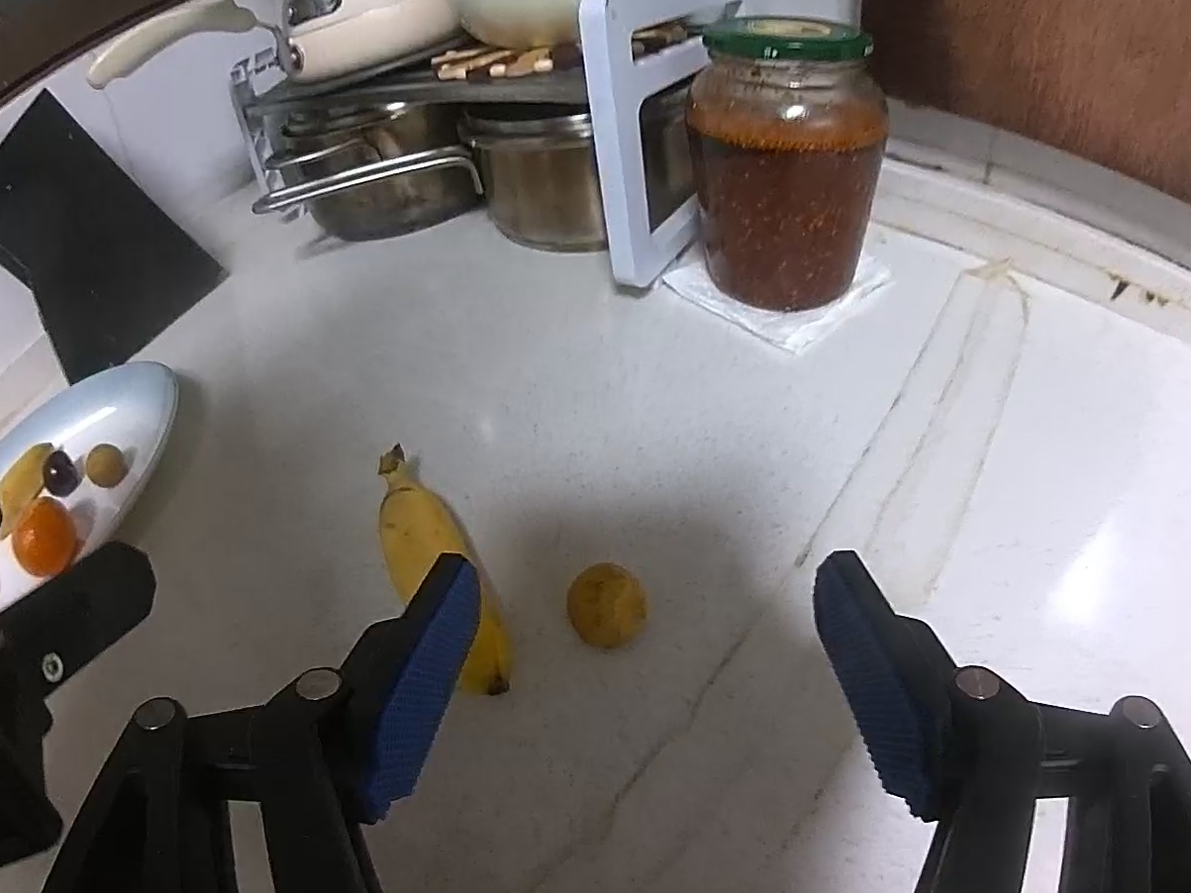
* **farther object (the plate seen at (128, 403) | the small round tan fruit seen at (606, 600)):** plate
* **foreground pick, the jar seen at (787, 122) vs the banana seen at (419, 529):** banana
* **the small round tan fruit seen at (606, 600) breadth (inches):** 1.0
* **line length the dark wooden cutting board seen at (1084, 19) to the jar seen at (787, 122) (inches):** 7.3
* **the dark wooden cutting board seen at (1084, 19) observed depth (inches):** 8.2
